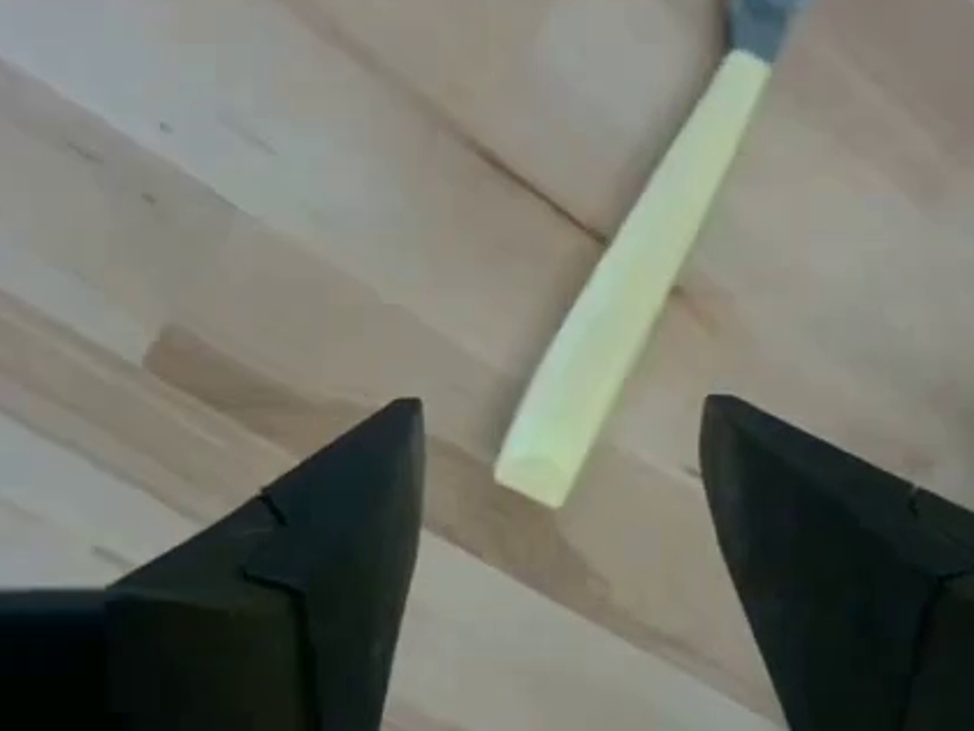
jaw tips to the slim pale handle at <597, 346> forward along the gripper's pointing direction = 66 mm
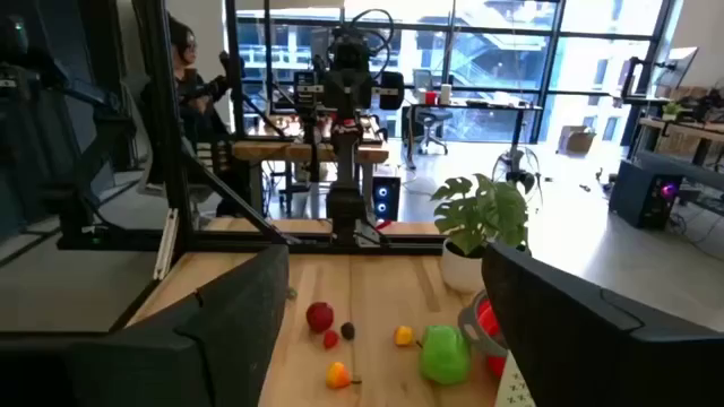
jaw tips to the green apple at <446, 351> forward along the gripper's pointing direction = 300 mm
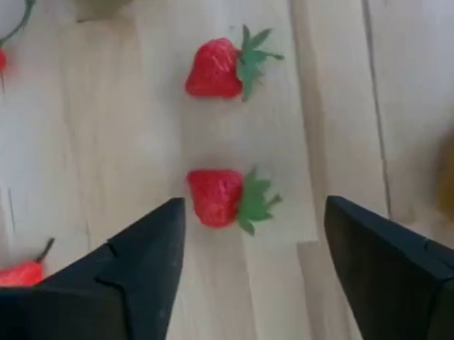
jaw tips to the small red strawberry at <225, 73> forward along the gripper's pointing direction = 82 mm
